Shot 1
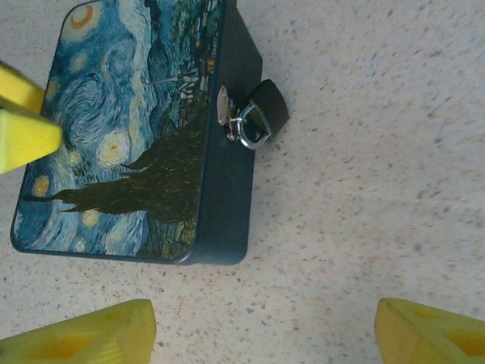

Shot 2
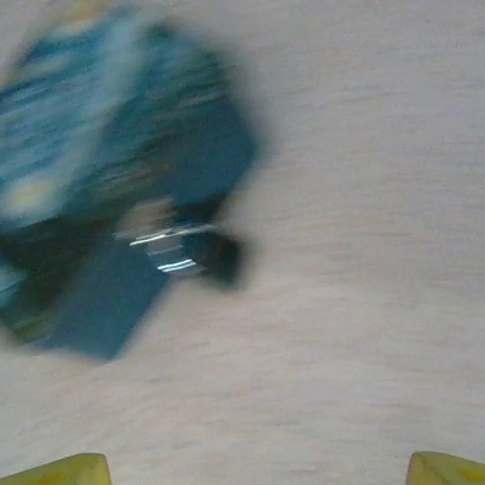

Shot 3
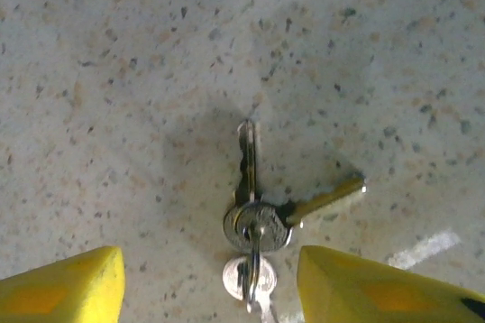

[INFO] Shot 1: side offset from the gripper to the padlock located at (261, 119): left by 0.1 cm
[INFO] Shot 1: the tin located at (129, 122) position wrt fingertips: left by 7.6 cm, up by 3.1 cm, forward by 11.1 cm
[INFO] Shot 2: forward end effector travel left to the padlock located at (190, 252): 17.3 cm
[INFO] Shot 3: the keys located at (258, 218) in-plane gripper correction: right by 1.4 cm, up by 0.4 cm
